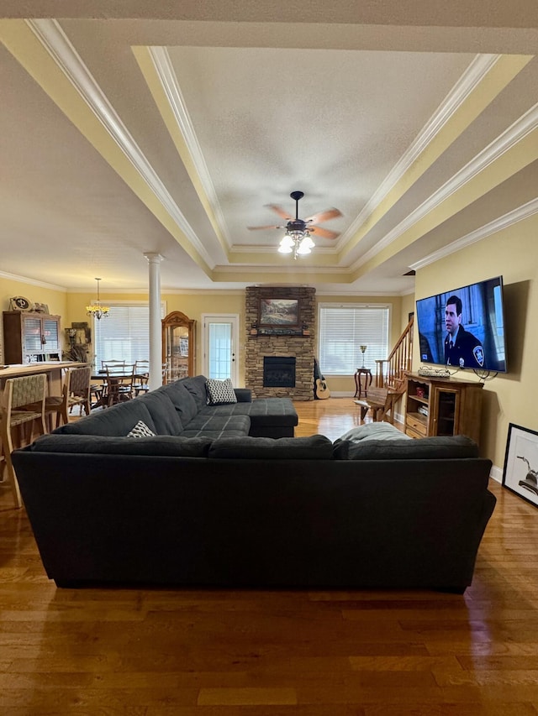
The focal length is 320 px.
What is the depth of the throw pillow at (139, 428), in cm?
231.2
